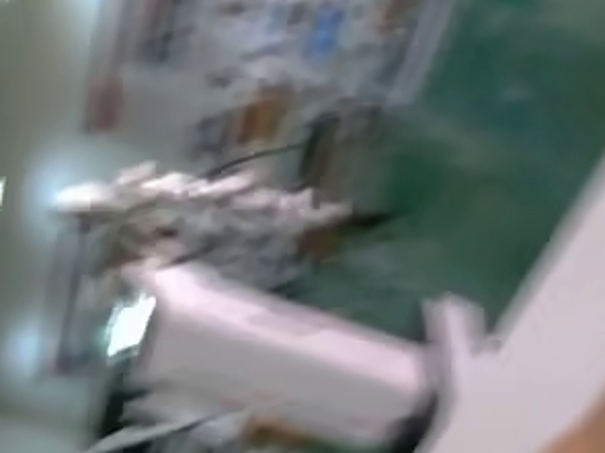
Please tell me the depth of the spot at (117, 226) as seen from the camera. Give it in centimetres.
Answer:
Roughly 276.2 cm from the viewpoint.
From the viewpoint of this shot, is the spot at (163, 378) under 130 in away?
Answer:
yes
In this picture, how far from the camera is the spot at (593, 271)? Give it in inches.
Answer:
Roughly 23.1 in from the viewpoint.
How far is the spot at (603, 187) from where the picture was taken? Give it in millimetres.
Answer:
616 mm or so.
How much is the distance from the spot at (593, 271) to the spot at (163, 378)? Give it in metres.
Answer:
Around 1.951 m, point to point.
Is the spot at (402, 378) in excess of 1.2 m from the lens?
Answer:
yes
